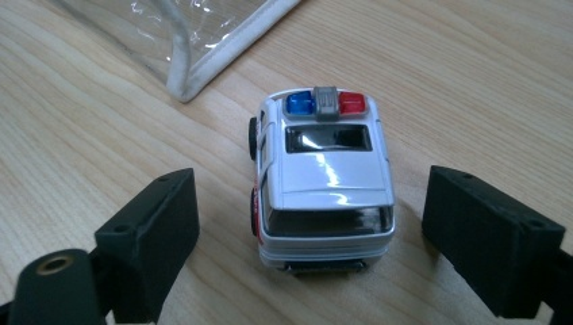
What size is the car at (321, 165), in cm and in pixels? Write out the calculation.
Real size ≈ 5.4 cm
Edge pixels: (319, 87), (324, 269)
Size in pixels = √((324 − 319)² + (269 − 87)²) = 182 px
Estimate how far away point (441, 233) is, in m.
0.08
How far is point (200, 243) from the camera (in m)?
0.10
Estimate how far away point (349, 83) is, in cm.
13.4
